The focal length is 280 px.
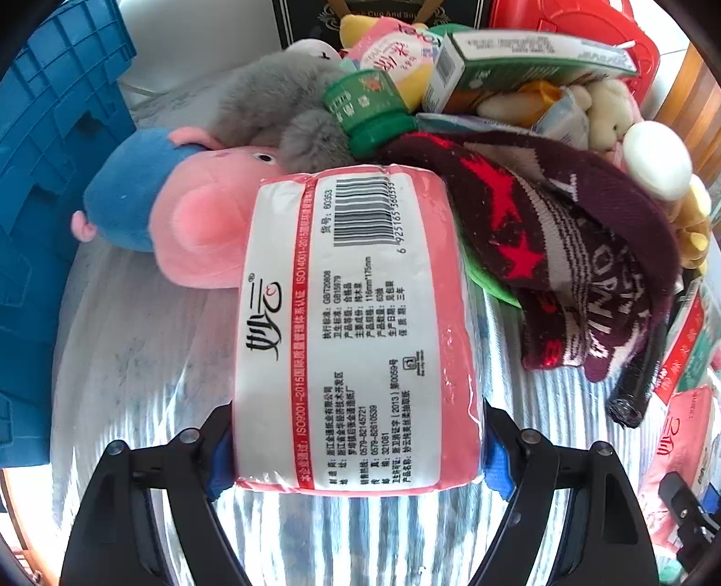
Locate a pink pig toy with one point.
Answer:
[198, 214]

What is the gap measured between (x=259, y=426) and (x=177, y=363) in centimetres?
18.5

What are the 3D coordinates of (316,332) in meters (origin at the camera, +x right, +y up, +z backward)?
(-0.012, -0.011, -0.078)

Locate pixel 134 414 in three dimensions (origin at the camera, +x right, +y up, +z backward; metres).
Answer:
(-0.212, -0.112, -0.182)

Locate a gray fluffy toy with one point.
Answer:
(276, 108)

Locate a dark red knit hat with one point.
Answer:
[565,250]

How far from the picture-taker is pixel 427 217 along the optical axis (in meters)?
0.09

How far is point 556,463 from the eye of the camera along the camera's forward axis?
52 millimetres

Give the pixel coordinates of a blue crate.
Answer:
(42, 177)

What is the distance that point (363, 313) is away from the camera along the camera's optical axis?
0.08 m

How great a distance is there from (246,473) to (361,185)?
0.329ft

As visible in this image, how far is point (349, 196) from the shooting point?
0.297 ft

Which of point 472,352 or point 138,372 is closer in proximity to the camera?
point 472,352

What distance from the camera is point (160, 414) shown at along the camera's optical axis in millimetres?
183

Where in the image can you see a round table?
[129,342]

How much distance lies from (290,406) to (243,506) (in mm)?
171

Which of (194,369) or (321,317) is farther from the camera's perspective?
(194,369)

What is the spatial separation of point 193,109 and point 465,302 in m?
0.50

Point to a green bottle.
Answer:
(368, 113)

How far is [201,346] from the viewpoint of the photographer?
204 mm

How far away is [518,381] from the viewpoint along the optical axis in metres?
0.19

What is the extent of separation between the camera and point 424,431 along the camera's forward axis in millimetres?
68

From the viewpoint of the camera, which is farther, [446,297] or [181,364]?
[181,364]
